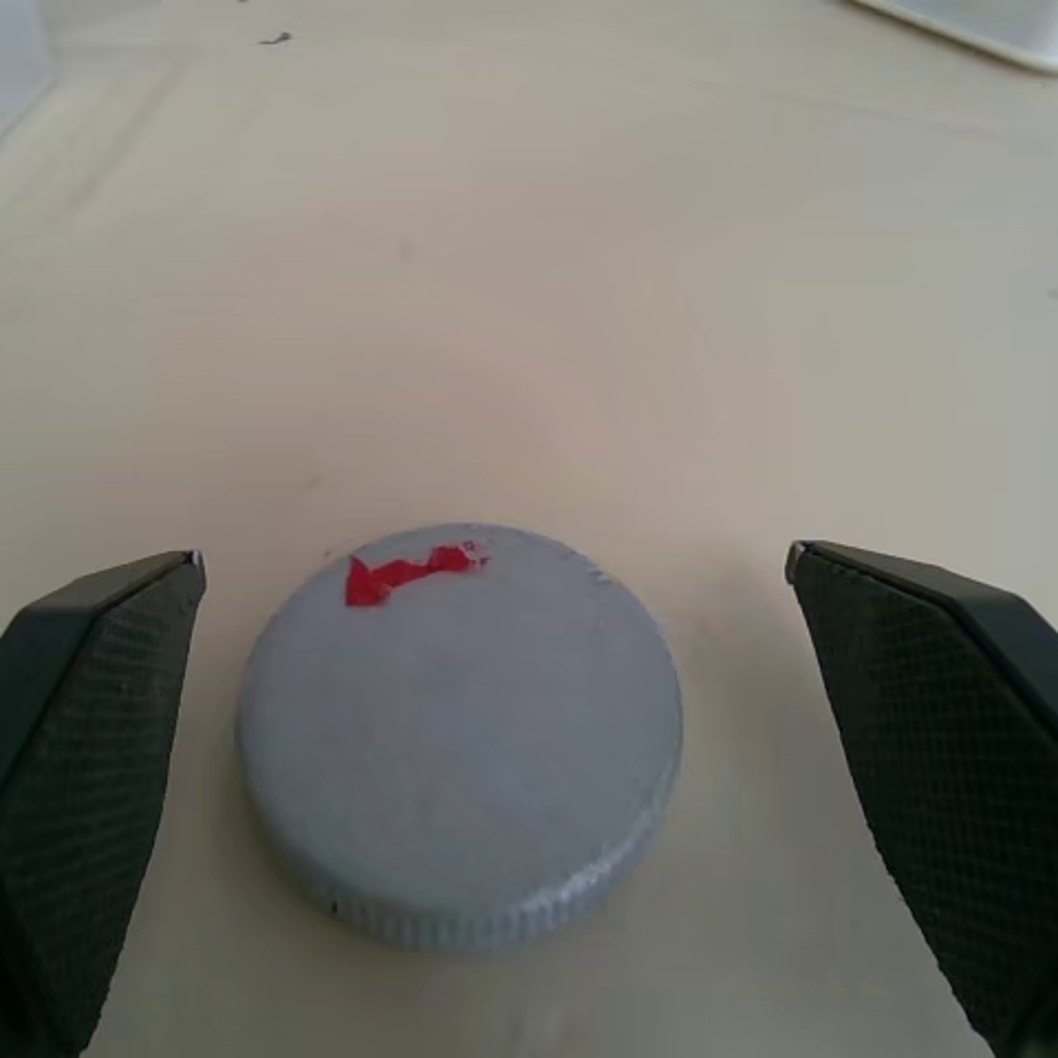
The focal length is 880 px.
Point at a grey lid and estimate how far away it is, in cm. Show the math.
Position in the image: (463, 728)
Edges: (264, 821), (667, 648)
Span in the image = sqrt((667 - 264)**2 + (821 - 648)**2) = 439 px
True span ~ 4.6 cm
Distance = focal length * true span / span in the image = 880 * 4.6 / 439 = 9.2 cm
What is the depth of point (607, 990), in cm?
8.6
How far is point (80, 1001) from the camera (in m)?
0.066
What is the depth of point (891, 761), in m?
0.079
